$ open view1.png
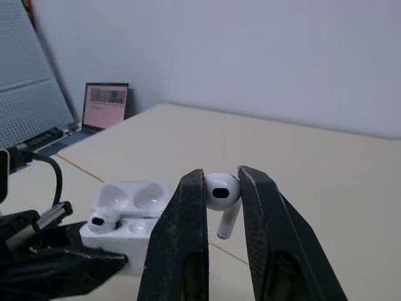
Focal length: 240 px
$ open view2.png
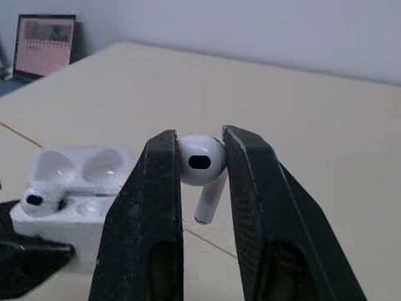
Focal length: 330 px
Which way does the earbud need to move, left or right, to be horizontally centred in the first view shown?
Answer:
right
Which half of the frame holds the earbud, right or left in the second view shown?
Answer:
left
